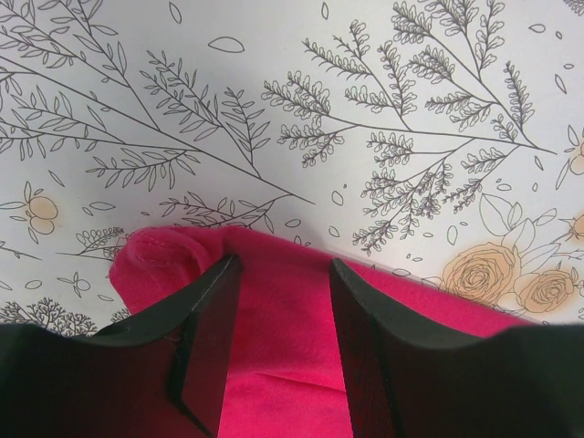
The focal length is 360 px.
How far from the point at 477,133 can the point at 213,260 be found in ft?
0.377

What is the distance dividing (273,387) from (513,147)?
5.87 inches

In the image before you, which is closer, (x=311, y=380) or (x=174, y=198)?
(x=174, y=198)

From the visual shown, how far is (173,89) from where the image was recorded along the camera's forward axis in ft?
0.399

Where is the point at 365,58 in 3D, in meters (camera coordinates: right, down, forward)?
(0.028, -0.056, 0.123)

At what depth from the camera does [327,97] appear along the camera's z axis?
127 millimetres

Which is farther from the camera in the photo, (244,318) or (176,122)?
(244,318)

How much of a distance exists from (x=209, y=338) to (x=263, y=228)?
0.200 feet

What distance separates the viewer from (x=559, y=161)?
0.146 m

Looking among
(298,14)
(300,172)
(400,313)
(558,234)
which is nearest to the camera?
(400,313)

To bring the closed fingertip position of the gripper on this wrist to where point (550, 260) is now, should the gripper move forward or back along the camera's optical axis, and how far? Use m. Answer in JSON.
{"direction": "forward", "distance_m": 0.019}

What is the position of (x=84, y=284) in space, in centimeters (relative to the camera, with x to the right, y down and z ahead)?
(-8.6, 2.6, 15.2)

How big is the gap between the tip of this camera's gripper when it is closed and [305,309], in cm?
2.5

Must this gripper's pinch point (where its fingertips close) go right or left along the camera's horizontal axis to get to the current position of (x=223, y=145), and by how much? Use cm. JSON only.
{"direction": "left", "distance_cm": 2.1}

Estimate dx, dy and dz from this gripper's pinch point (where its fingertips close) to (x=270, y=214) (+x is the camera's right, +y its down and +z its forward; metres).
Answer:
(-0.004, -0.021, -0.004)

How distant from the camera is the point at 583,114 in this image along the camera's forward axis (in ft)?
0.454

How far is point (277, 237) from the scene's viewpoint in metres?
0.149

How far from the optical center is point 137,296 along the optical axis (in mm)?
149

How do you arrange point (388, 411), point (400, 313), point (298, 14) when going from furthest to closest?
1. point (298, 14)
2. point (400, 313)
3. point (388, 411)

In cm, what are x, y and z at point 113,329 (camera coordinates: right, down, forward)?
(-3.6, 2.2, 7.4)

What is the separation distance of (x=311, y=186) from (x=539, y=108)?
3.64 inches

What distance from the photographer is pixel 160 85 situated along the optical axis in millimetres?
121

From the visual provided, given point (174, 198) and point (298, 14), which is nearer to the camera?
point (298, 14)

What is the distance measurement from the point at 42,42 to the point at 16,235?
74 millimetres

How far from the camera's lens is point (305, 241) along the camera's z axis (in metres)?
0.152

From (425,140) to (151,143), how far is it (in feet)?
0.337

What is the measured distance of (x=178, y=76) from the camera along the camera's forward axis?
12.0 centimetres
